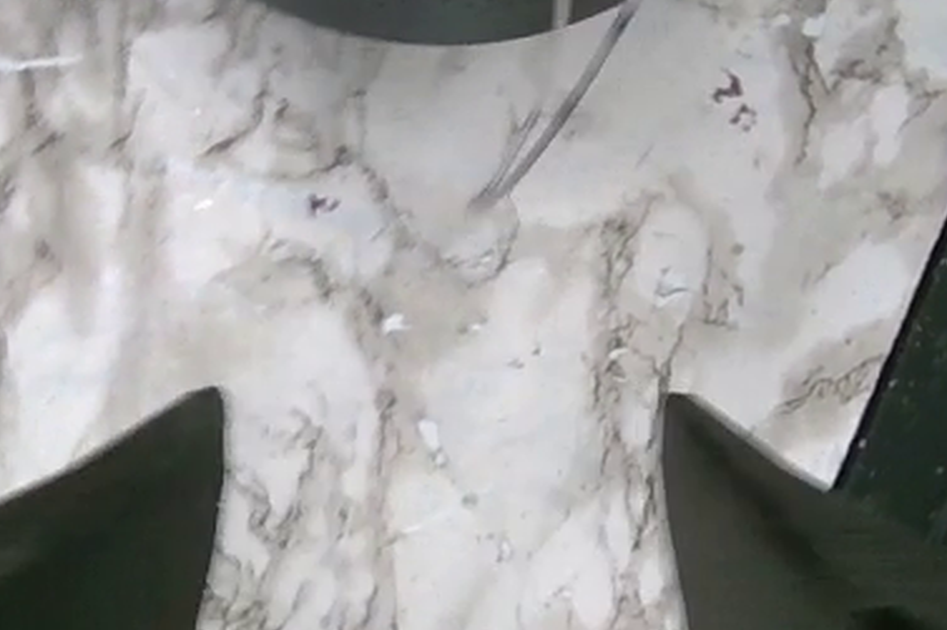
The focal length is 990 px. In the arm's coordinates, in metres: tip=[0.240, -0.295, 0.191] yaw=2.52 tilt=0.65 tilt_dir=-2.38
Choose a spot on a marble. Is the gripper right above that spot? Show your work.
Marble: at (16, 184)
Going straight down, the gripper lands at: (388, 225)
Error right in the picture ≈ -0.112 m
Error up in the picture ≈ 0.016 m
Picture right, in the arm's axes = (cos(yaw), sin(yaw)) = (cos(2.52), sin(2.52)) = (-0.813, 0.582)
Picture up, in the arm's axes = (-sin(yaw), cos(yaw)) = (-0.582, -0.813)
Move = error right × picture right + error up × picture up = -0.112 × (-0.813, 0.582) + 0.016 × (-0.582, -0.813) = (0.082, -0.078) m
Target = tip + move = (0.240, -0.295) + (0.082, -0.078) = (0.322, -0.373) m
Distance to move = √(0.082² + (-0.078)²) = 0.113 m
Lined up (within 0.02 m)? 0.113 ≥ 0.02, so no
